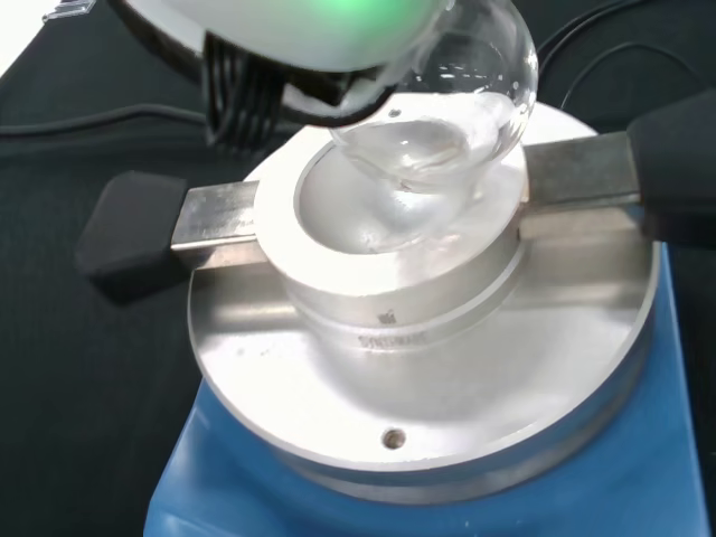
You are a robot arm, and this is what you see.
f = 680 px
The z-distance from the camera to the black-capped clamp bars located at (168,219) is 8.3 inches.
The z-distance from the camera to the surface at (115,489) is 11.1 inches.
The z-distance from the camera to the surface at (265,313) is 8.2 inches.
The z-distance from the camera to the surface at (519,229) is 7.3 inches.
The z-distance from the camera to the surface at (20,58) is 21.2 inches.
